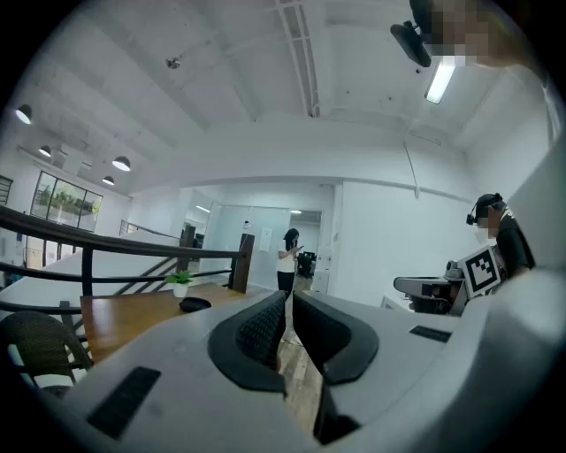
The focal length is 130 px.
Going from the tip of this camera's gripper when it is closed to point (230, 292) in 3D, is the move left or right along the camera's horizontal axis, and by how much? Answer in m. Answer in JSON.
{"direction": "left", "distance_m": 0.447}

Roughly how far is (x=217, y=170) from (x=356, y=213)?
233.5 centimetres

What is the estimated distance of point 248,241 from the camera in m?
1.800

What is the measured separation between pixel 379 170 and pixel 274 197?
2.900m

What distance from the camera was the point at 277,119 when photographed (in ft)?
6.831

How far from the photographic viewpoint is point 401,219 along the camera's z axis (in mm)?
1310

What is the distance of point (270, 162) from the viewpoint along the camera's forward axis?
6.218 ft

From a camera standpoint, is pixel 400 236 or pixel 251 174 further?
pixel 251 174

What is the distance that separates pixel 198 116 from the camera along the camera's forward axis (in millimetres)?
2188

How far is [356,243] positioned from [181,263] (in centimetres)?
283.7

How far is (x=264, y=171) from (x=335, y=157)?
1027 mm

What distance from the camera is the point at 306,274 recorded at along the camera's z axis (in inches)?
218.25

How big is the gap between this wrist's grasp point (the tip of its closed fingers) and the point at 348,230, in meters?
1.524

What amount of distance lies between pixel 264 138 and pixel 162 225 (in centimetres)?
321.6

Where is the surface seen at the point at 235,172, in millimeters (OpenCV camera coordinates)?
(-819, -888, 2029)

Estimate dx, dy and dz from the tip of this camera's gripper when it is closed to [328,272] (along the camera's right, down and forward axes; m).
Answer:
(0.781, 0.810, 2.211)

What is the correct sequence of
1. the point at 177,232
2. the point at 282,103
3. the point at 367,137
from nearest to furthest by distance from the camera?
the point at 367,137, the point at 282,103, the point at 177,232

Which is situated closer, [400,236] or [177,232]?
[400,236]

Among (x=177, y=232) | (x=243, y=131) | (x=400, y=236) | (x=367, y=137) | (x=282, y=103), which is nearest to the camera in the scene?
(x=400, y=236)

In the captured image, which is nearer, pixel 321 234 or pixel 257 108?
pixel 257 108

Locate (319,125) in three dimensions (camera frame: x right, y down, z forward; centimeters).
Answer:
(55.3, -164.5, 183.6)

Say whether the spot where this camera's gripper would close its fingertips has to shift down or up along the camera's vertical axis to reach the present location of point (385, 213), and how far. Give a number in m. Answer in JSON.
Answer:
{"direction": "up", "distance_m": 0.202}

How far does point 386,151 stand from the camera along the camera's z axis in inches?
58.14

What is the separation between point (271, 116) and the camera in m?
2.135

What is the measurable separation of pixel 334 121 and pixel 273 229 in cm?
290.2

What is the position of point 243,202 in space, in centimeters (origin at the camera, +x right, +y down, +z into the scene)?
(-134.3, -76.7, 412.8)

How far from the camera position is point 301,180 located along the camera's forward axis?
1.816 metres
